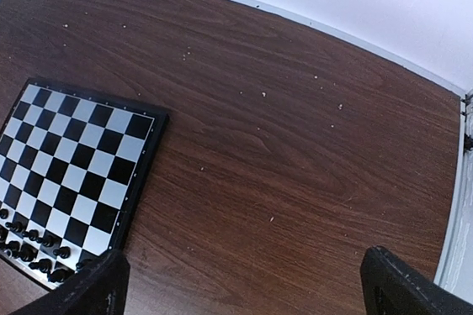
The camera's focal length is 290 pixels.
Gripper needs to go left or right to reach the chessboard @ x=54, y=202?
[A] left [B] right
[A]

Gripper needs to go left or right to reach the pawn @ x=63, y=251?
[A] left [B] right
[A]

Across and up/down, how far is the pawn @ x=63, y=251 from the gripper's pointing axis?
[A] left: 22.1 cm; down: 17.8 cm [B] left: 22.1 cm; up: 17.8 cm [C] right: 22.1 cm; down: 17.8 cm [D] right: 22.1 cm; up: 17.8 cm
[A]

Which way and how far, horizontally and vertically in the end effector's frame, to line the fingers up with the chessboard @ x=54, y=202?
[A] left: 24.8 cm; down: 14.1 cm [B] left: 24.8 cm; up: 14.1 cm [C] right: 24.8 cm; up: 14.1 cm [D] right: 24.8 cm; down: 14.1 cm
[A]

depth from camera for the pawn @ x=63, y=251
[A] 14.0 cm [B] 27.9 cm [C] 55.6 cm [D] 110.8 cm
[B]

